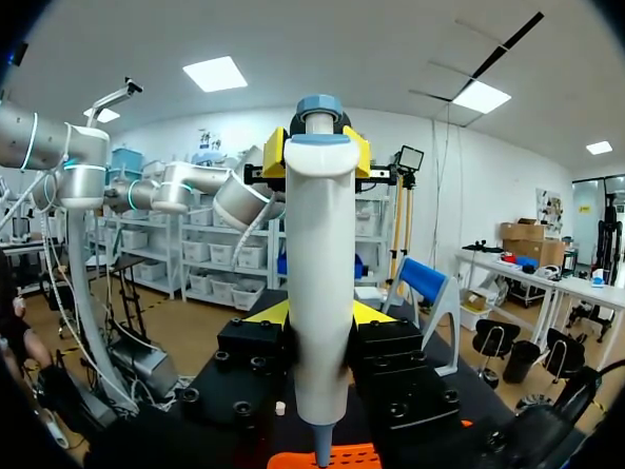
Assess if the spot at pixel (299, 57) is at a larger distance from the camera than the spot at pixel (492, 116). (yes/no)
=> no
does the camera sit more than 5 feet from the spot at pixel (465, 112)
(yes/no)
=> yes
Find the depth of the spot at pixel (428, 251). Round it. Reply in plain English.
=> From the lens, the spot at pixel (428, 251) is about 9 feet away.
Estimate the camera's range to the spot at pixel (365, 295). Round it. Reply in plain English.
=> Along the camera's viewing axis, the spot at pixel (365, 295) is 3 feet out.
